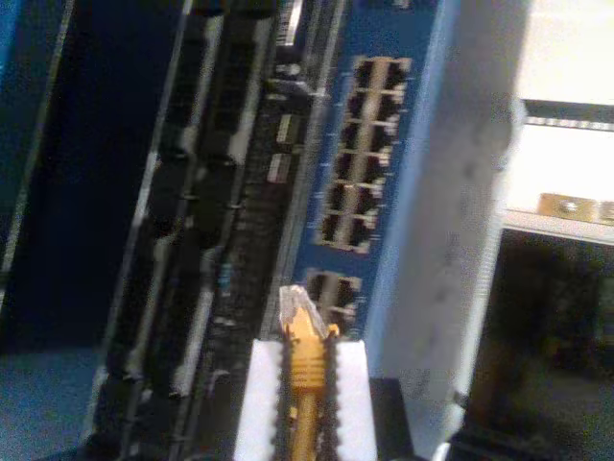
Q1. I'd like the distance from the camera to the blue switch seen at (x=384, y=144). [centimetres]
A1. Around 25.3 centimeters

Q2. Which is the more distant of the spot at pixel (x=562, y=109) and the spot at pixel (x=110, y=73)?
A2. The spot at pixel (x=562, y=109)

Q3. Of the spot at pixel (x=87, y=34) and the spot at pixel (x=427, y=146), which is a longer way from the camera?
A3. The spot at pixel (x=87, y=34)

